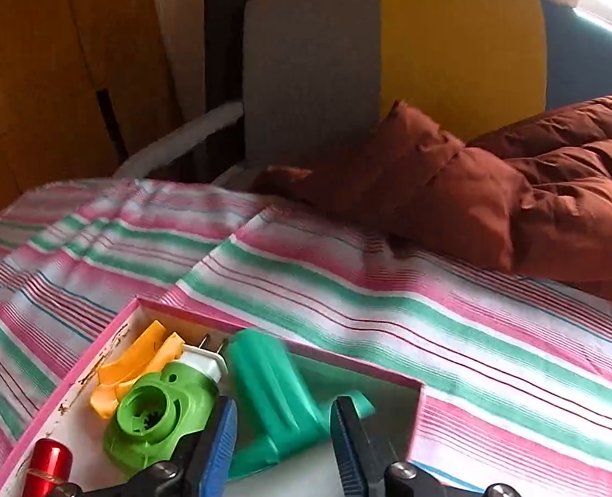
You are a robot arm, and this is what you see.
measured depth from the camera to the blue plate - not in the image
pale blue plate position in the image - no pale blue plate in view
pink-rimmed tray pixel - (19, 454)
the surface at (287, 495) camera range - 13 centimetres
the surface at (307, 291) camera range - 24 centimetres
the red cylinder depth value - 11 centimetres
